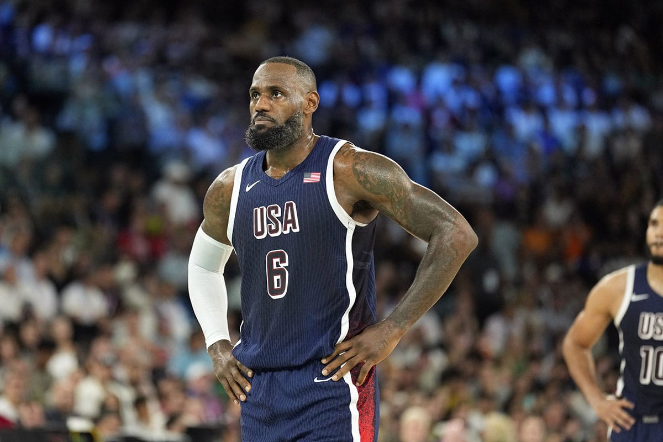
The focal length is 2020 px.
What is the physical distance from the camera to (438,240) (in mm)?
8586

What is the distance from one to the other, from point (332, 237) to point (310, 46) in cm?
2769

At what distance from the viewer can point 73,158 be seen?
91.4 ft

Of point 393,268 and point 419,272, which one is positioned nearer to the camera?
point 419,272

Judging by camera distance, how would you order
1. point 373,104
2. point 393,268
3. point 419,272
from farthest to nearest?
point 373,104 > point 393,268 > point 419,272

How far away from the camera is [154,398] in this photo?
2236 centimetres

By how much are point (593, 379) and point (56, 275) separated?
11.7 m

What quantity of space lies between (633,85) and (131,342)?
1821cm

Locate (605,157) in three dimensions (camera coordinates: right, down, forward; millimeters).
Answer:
(4852, -1119, 35687)

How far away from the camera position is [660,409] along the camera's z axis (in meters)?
12.4

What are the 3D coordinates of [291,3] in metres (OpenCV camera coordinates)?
(-0.77, -4.16, 38.59)

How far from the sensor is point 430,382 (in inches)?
1008

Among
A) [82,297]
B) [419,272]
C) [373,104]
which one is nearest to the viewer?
[419,272]

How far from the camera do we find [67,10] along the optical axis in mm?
33562

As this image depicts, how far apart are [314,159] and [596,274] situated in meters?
22.8

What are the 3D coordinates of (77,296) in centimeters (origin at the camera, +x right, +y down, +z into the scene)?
(-304, 91, 2414)

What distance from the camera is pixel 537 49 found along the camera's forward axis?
39344mm

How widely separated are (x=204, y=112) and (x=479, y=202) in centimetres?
461

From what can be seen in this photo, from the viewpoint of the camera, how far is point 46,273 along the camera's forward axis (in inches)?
945

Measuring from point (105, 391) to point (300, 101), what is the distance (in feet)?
40.0

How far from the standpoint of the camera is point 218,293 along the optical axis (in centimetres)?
1011

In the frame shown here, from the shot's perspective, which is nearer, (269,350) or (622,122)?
(269,350)

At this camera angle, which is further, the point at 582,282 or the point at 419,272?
the point at 582,282
